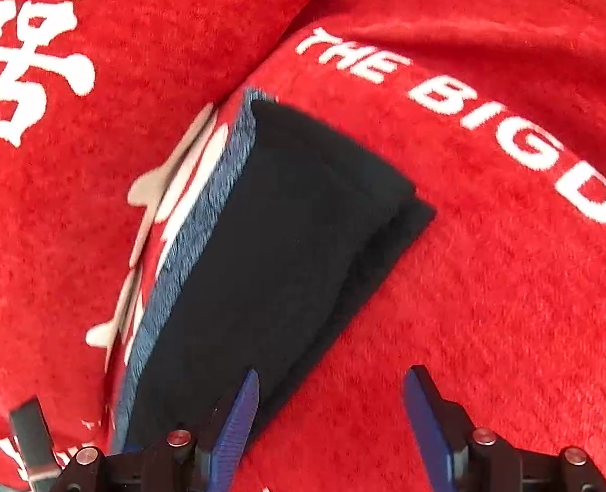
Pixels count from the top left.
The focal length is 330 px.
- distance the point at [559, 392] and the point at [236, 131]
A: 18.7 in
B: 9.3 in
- B
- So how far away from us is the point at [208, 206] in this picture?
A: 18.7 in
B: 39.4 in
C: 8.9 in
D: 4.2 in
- C
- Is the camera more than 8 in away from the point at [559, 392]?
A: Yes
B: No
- B
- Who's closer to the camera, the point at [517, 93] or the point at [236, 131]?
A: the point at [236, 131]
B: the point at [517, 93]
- B
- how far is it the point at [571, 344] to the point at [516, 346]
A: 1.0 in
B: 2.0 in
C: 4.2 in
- A
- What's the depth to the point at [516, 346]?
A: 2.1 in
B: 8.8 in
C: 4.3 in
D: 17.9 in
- C
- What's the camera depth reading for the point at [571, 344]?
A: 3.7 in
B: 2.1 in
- A
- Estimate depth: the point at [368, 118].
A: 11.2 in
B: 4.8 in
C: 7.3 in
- C
